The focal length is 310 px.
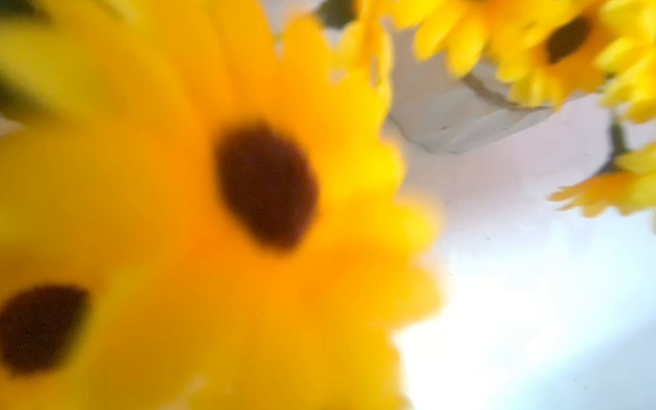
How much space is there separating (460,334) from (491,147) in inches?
4.61

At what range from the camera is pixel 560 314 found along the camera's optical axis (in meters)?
0.211

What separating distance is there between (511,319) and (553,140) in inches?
4.83

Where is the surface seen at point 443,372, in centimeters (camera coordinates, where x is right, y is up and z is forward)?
(7.2, -9.7, 19.3)

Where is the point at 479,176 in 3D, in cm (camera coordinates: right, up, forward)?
(10.1, 1.8, 20.3)

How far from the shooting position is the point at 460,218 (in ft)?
0.655

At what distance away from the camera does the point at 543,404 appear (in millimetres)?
204

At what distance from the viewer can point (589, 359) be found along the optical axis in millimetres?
213

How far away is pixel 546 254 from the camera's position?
0.691 feet

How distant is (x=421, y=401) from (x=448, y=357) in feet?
0.097

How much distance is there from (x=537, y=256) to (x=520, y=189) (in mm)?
45

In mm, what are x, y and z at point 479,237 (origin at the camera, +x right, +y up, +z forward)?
(100, -20, 201)

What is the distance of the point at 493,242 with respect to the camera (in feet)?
0.665

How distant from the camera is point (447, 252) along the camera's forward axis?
197 mm

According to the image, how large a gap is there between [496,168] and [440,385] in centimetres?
13.5

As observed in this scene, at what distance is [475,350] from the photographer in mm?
198

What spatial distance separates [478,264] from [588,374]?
11.4 centimetres

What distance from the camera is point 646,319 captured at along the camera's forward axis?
8.75 inches
